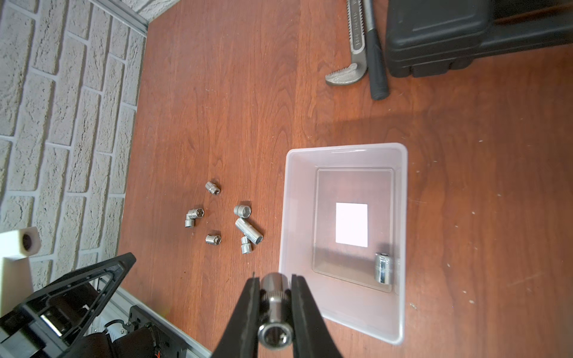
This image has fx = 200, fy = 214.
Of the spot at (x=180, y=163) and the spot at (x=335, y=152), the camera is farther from the spot at (x=180, y=163).
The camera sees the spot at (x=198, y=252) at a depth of 0.39 meters.
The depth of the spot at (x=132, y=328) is 0.43 meters.
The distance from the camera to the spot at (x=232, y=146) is 0.37 meters.
